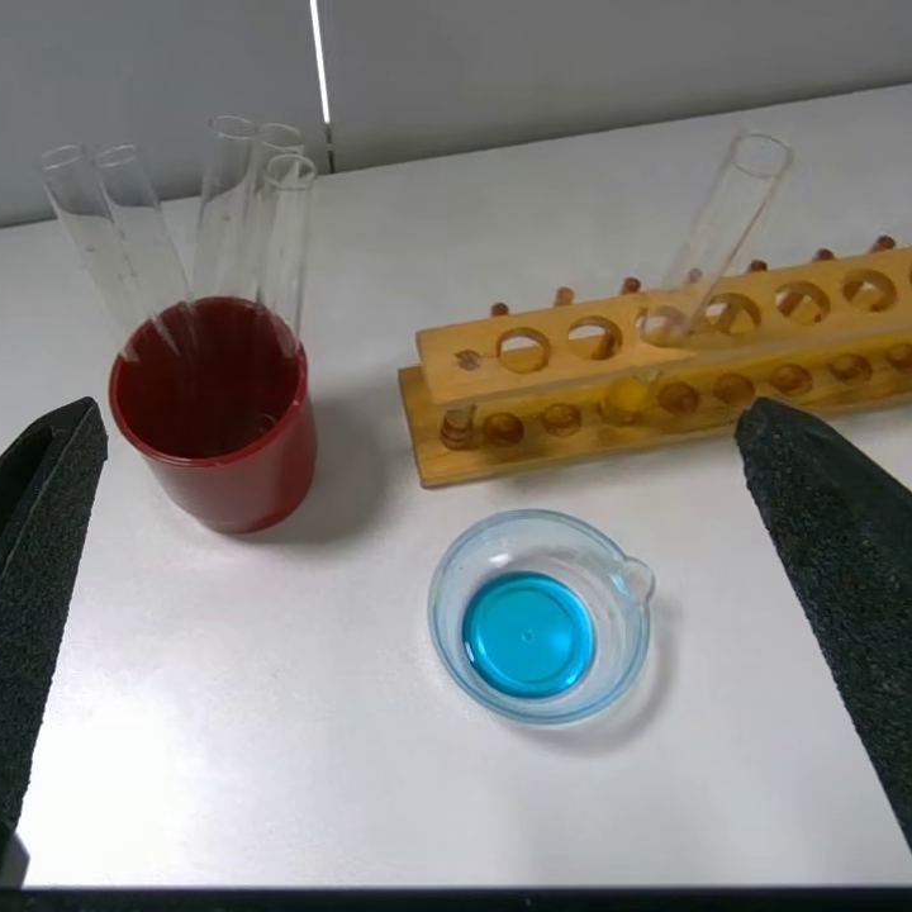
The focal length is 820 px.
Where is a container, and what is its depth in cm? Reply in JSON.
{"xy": [541, 616], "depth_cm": 37.2}
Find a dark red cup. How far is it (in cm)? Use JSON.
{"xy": [217, 412], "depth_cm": 39.6}
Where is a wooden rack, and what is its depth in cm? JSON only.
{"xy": [823, 329], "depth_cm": 33.2}
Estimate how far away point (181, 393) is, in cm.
37.6
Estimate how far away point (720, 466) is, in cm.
40.2
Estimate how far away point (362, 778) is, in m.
0.35
